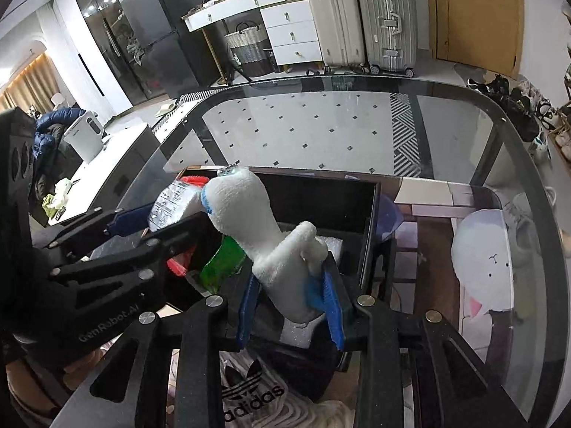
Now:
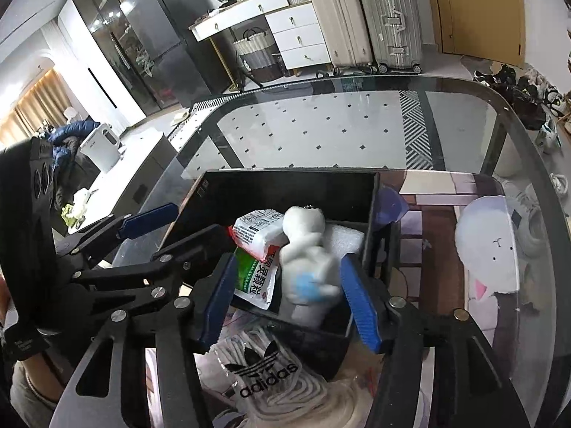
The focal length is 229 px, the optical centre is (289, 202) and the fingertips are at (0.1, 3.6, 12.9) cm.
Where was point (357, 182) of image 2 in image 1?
[354, 191]
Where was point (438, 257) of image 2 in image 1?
[433, 273]
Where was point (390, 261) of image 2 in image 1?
[388, 279]
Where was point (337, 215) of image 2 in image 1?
[330, 223]
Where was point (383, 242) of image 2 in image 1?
[382, 258]
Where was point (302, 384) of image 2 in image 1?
[288, 409]
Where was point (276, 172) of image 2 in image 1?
[267, 175]
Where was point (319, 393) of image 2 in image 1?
[307, 418]
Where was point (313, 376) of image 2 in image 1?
[300, 399]
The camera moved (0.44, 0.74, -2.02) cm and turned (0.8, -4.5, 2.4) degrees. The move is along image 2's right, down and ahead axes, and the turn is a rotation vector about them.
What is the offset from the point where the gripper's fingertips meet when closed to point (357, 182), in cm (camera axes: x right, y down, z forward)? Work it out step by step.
Same point in image 1: (354, 191)
Lens distortion: small
Without the rotation = (354, 191) rotated by (-0.8, 4.5, -2.4) degrees = (373, 191)
Disparity in x = 373 - 357 = 16 px
Pixels from centre = 373 - 289 = 84 px
Depth = (focal length × move right - pixels from centre × move ahead) / disparity = (229 × 0.44 - 84 × (-2.02)) / 16 = (100.76 - (-169.68)) / 16 = 270.44 / 16 = 16.9 cm
Right of the camera ≈ 5.2 cm
Down from the camera ≈ -1.5 cm
Offset = (right, down, depth) - fingertips = (5.2, -1.5, 16.9) - (0.1, 3.6, 12.9) = (5.1, -5.1, 4.0) cm
Would closing now pinch that exact spot? no
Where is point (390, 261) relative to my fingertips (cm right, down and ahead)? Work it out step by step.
Same point in image 1: (388, 279)
Lens distortion: too large to triangulate
Depth by eye ≈ 13.1 cm
Right of the camera ≈ 6.3 cm
Down from the camera ≈ 3.8 cm
Offset = (right, down, depth) - fingertips = (6.3, 3.8, 13.1) - (0.1, 3.6, 12.9) = (6.2, 0.2, 0.2) cm
Would closing now pinch that exact spot? no
